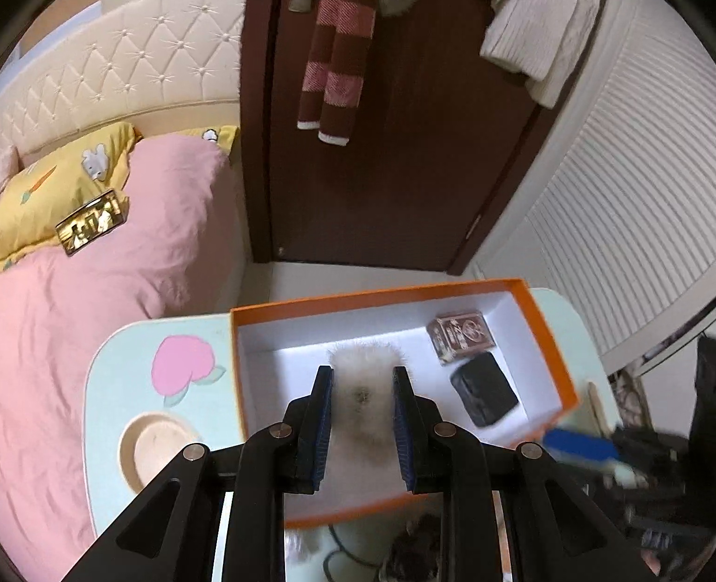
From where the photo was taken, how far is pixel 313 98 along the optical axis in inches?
18.16

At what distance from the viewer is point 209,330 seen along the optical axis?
214mm

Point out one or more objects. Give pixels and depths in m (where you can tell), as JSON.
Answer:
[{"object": "gold packet", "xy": [92, 221]}, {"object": "black case", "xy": [484, 389], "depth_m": 0.203}, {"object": "pale green table", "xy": [127, 354], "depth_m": 0.182}, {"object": "orange box", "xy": [374, 294], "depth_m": 0.190}, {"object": "white fluffy pompom", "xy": [361, 402], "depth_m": 0.116}, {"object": "pink bed", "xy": [105, 316]}]

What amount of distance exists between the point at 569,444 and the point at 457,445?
15.3 centimetres

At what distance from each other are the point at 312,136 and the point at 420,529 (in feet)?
2.394

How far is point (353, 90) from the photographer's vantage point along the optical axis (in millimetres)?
444

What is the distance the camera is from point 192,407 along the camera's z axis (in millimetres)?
176

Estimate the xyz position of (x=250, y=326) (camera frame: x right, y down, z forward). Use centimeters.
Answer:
(-7.1, 2.3, 17.8)

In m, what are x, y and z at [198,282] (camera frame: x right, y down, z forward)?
(-0.278, -0.017, 0.448)

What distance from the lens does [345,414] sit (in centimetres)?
11.4

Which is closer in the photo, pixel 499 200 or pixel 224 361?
pixel 224 361

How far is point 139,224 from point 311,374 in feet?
1.383

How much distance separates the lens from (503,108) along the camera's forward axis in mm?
541

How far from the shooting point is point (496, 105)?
1.761ft

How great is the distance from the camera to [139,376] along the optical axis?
0.575 ft

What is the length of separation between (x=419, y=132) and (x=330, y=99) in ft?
0.856

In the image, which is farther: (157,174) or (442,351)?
(157,174)

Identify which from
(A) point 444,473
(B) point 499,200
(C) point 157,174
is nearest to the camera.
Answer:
(A) point 444,473
